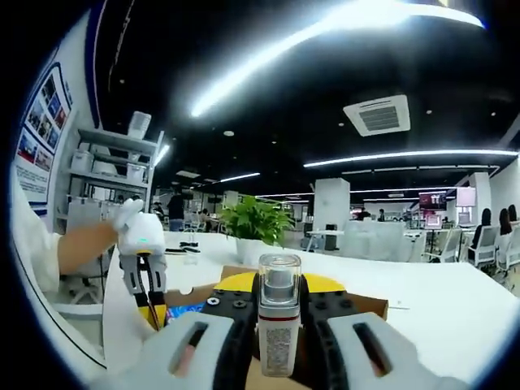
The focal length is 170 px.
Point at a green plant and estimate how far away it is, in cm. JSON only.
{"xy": [253, 219], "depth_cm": 78.0}
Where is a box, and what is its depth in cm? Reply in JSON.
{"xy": [366, 304], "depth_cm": 24.8}
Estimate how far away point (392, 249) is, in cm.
86.6
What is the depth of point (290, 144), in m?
3.60
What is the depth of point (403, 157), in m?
3.31
